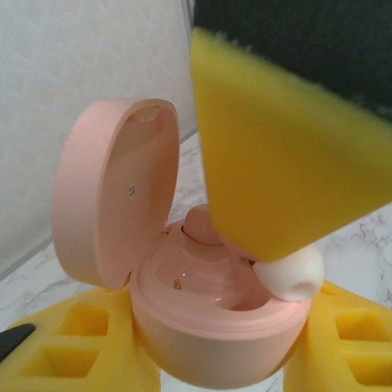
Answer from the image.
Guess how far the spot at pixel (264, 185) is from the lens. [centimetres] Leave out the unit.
4.7
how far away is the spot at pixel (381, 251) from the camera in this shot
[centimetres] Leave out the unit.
39.4
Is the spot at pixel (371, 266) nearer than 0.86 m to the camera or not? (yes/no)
yes
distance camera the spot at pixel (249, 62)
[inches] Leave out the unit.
1.5
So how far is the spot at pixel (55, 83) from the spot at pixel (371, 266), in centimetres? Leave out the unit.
51.5
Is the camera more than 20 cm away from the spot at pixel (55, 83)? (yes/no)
yes
